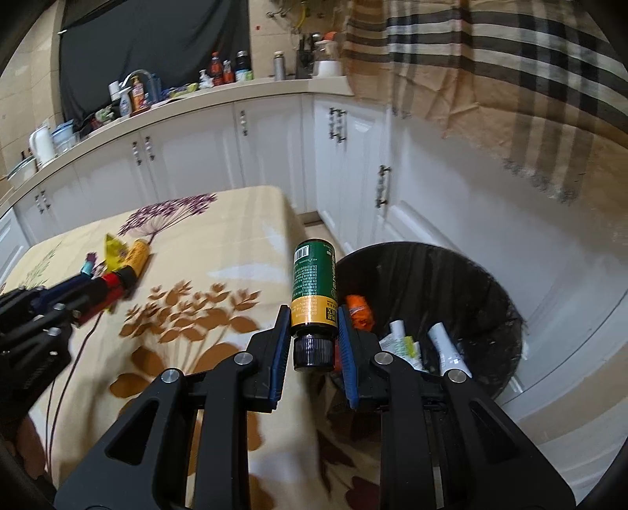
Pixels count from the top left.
Let me know the depth of pixel (341,266). I need it in cm. Close to 34.0 centimetres.
What's the range from the camera to pixel (313,214) (cm)? Maybe 134.9 centimetres.
I'd like to know which is nearer the camera: pixel (126,190) or pixel (418,320). Pixel (418,320) is closest.
How far is pixel (487,259) from where the picture was taken (cm)? Looks like 33.8 centimetres.
distance from camera to pixel (469,363) (cm)? Somewhere near 28.3 centimetres.
quick q: pixel (442,105) under 52 centimetres from the cam? Write 1 for yes and 0 for no. 1
